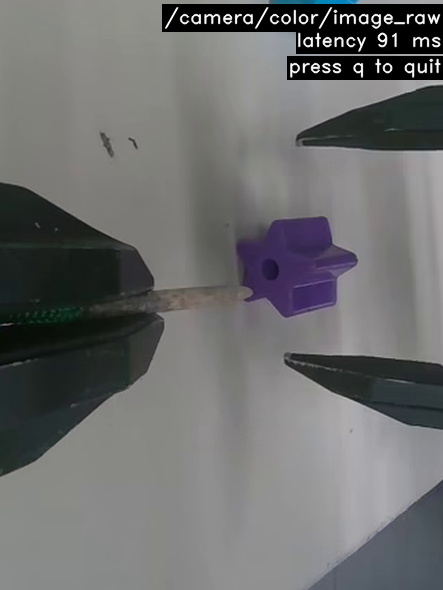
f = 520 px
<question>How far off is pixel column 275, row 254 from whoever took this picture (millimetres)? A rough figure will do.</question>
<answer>172</answer>
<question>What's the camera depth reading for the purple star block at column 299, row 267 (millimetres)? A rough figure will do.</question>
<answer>166</answer>
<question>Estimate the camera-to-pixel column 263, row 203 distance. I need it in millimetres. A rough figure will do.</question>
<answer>195</answer>
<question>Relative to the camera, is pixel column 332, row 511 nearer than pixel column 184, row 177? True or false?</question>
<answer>False</answer>
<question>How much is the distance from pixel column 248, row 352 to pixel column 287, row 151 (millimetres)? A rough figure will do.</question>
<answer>82</answer>
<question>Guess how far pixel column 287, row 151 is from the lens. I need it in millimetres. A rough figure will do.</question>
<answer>206</answer>
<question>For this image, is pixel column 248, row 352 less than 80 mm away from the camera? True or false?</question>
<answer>False</answer>
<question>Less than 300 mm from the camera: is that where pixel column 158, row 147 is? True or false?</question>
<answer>True</answer>
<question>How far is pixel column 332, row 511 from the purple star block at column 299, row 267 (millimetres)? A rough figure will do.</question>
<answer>117</answer>
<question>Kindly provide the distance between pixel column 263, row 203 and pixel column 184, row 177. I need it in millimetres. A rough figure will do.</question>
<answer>41</answer>
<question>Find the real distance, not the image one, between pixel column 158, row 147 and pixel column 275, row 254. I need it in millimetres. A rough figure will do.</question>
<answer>52</answer>
